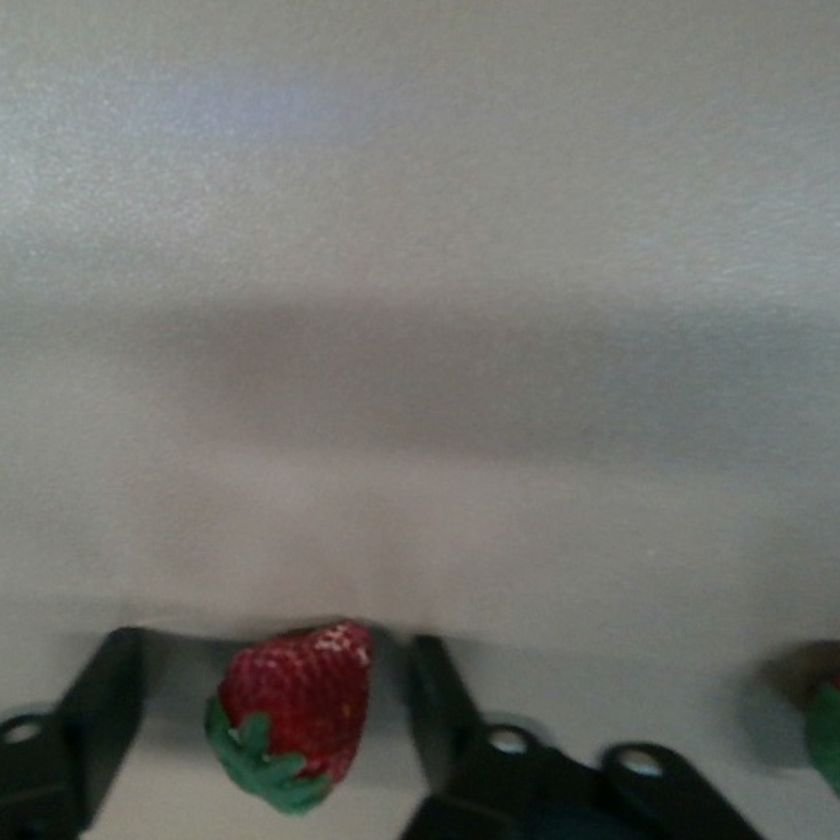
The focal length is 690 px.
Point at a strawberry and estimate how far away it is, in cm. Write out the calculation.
Pixel: (287, 714)
Opposite edges: (207, 717), (365, 717)
Span in pixels = 365 − 207 = 158 px
Physical span ≈ 3.1 cm
Depth = focal length × physical span / span in pixels = 690 × 3.1 / 158 = 13.5 cm
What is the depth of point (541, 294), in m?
0.131
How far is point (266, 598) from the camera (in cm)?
14.7
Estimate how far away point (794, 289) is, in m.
0.128
